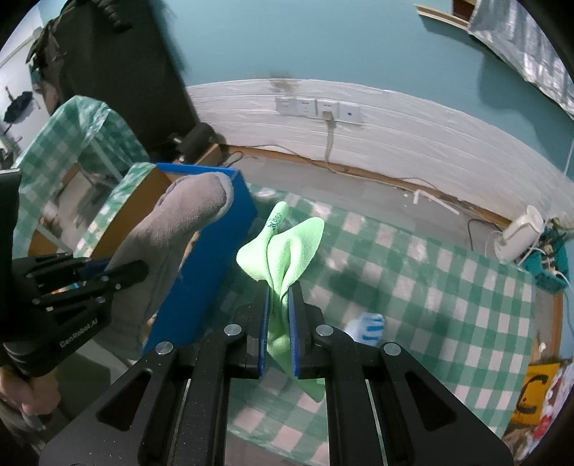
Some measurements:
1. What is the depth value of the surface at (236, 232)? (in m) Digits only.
0.362
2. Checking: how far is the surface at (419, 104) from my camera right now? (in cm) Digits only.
51.8
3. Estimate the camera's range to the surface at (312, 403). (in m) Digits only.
0.234
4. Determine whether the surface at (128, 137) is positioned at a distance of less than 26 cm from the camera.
no
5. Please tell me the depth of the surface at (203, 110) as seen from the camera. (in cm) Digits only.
97.6
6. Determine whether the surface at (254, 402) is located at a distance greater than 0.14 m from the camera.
yes
